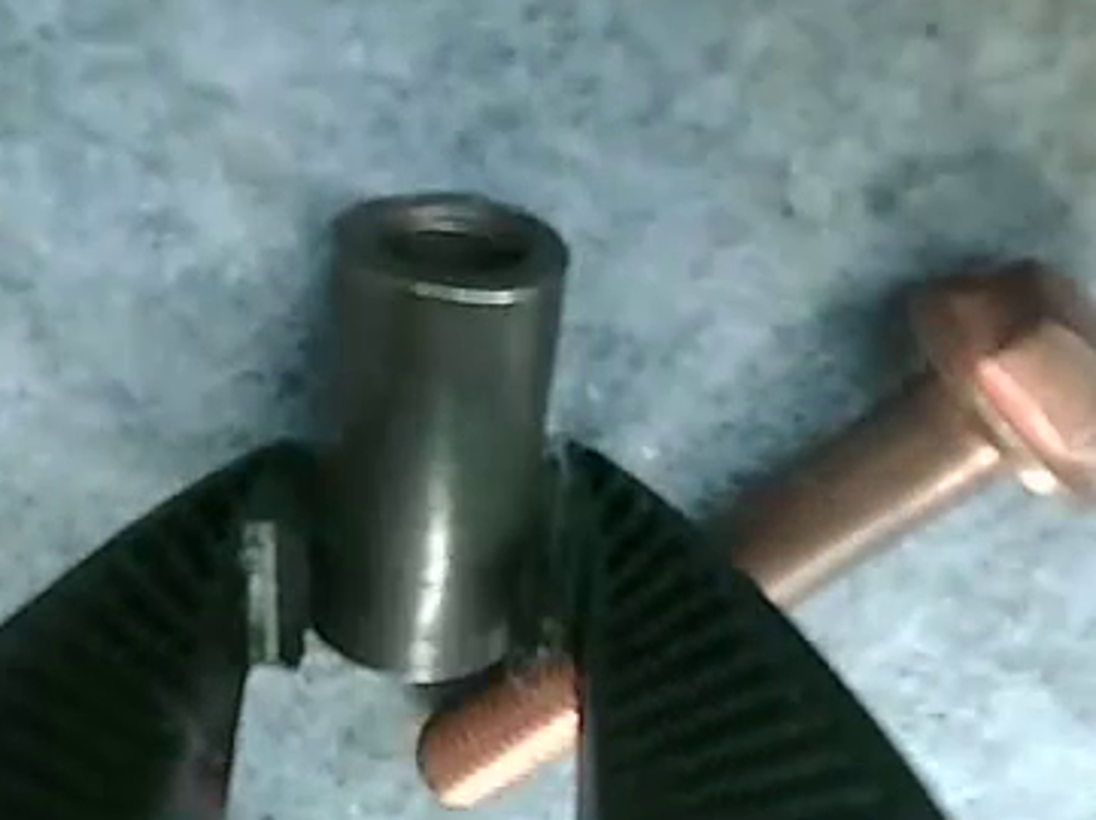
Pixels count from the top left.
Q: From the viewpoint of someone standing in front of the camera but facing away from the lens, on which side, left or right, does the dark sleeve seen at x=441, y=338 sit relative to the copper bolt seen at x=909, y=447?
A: Left
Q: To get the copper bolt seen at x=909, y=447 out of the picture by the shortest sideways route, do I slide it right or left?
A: Right
